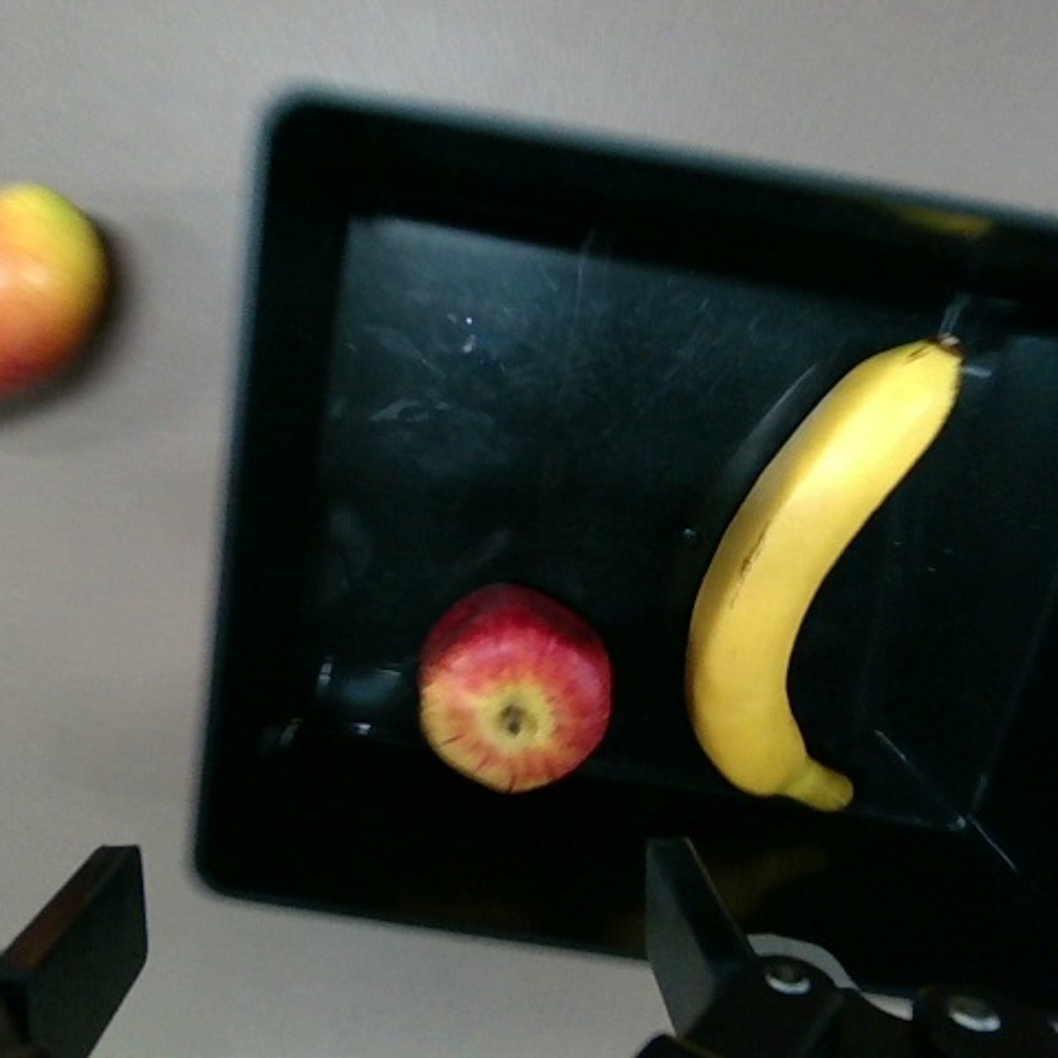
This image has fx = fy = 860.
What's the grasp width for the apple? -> Approximately 71 millimeters
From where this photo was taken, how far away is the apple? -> Approximately 292 millimeters
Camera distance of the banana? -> Approximately 305 millimeters
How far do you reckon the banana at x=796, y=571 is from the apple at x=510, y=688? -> Approximately 111 millimeters
